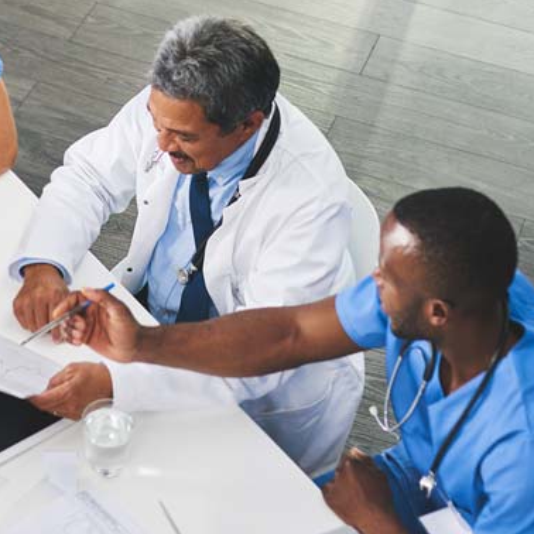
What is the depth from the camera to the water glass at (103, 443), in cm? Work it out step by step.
Edges: (106, 400), (106, 477)
Real size parallel to the image plane ≈ 12.4 cm
Apparent size = 477 - 400 = 77 px
Focal length ≈ 1080 px
Depth = focal length * real size / apparent size = 1080 * 12.4 / 77 = 173.9 cm
